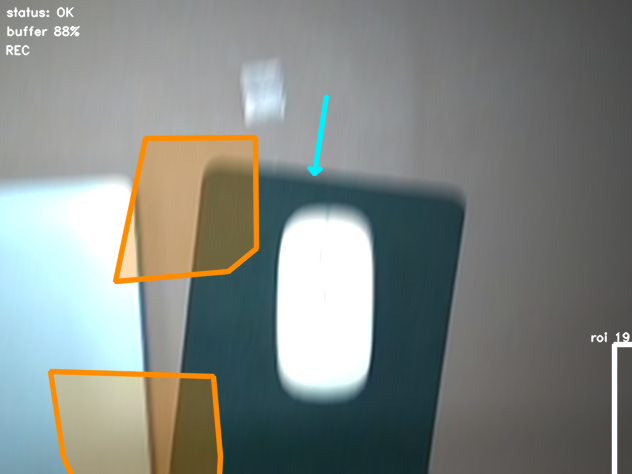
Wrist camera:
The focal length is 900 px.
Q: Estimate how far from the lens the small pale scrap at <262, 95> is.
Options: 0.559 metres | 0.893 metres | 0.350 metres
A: 0.559 metres
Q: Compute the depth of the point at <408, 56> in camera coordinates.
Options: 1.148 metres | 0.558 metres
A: 0.558 metres
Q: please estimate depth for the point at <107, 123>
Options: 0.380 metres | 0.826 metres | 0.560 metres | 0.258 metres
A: 0.560 metres
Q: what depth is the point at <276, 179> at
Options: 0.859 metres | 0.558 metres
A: 0.558 metres
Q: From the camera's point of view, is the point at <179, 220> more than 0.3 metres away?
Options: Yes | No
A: Yes
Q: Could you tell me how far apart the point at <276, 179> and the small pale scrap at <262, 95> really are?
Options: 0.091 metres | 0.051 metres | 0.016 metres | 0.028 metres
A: 0.051 metres
